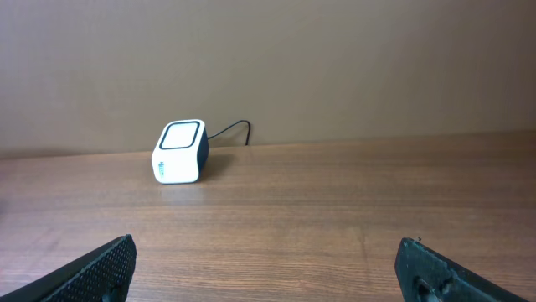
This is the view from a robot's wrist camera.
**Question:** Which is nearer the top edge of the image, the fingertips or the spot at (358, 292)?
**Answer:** The fingertips

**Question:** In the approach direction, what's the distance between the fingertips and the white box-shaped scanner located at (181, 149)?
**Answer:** About 0.385 meters

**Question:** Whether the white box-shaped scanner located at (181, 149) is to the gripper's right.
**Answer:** No

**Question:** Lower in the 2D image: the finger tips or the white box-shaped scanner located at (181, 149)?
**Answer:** The finger tips

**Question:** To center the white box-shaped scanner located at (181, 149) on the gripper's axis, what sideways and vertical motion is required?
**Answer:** 0.159 meters to the left; 0.137 meters down

